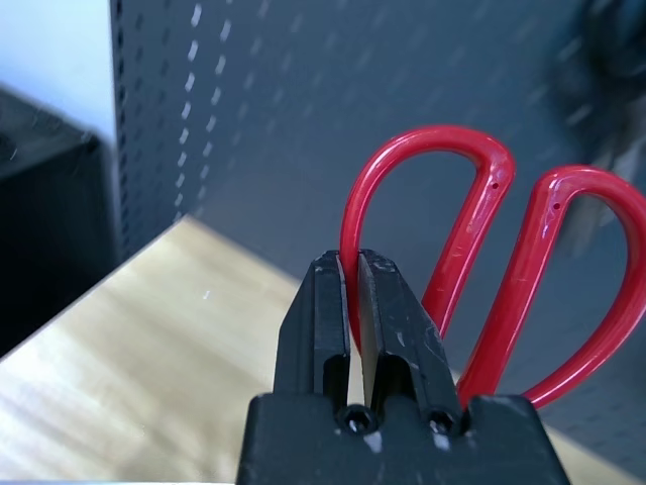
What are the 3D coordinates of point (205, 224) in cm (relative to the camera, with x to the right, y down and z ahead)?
(-11.0, -1.8, 37.4)

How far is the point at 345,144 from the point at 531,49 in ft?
0.392

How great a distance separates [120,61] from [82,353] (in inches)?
8.75

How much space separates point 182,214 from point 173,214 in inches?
0.45

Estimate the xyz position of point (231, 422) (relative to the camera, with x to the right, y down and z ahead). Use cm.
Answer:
(-6.3, 12.4, 27.6)

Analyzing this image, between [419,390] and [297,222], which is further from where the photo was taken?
[297,222]

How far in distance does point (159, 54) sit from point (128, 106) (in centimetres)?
6.3

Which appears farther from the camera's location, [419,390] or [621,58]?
[621,58]

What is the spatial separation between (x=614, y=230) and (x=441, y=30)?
155 millimetres

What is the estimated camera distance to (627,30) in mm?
164

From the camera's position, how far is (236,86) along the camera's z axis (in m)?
0.282

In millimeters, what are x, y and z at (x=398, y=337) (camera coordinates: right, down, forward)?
(16, 20, 85)

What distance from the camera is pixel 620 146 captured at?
0.208m

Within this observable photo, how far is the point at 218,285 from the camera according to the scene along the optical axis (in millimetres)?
349

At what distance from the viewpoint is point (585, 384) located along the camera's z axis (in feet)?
1.001

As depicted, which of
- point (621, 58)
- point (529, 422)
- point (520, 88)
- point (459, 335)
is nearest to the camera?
point (529, 422)

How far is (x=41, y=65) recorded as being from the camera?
556 mm

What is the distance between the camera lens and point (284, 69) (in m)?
0.261

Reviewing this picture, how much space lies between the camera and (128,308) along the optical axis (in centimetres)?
31.0

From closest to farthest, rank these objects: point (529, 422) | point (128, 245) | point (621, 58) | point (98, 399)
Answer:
point (529, 422), point (621, 58), point (98, 399), point (128, 245)

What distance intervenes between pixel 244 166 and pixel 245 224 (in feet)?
0.190

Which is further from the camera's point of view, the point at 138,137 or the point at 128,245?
the point at 128,245

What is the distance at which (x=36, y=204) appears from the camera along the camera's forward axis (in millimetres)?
547
